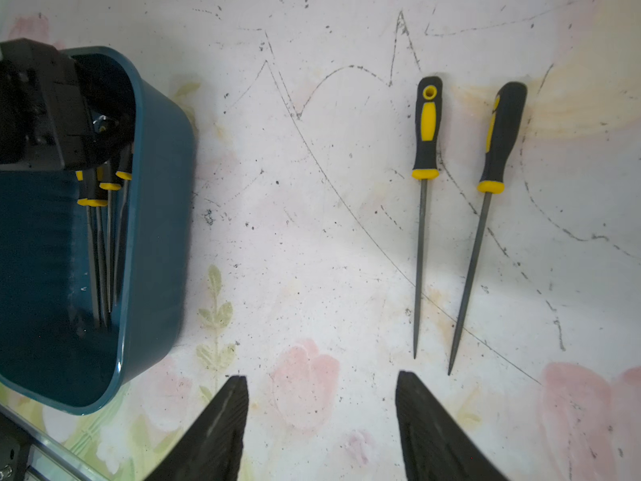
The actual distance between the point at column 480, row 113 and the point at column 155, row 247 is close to 0.25 m.
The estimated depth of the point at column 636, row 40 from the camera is 0.16 m.
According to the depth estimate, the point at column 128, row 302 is 0.18 m from the camera.
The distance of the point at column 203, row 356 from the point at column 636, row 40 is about 0.36 m.
